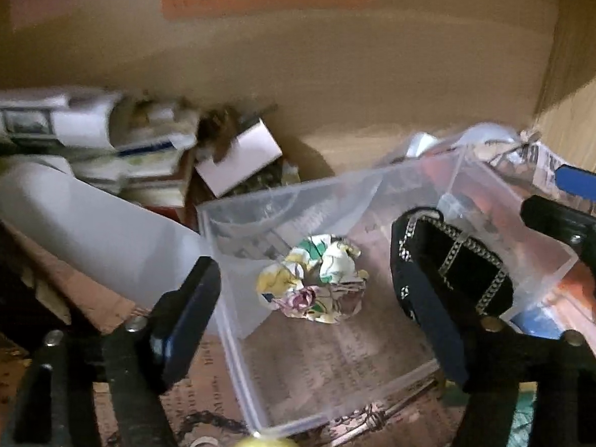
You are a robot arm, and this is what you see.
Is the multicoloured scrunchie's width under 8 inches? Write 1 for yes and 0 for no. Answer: 1
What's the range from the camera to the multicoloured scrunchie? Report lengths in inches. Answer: 8.4
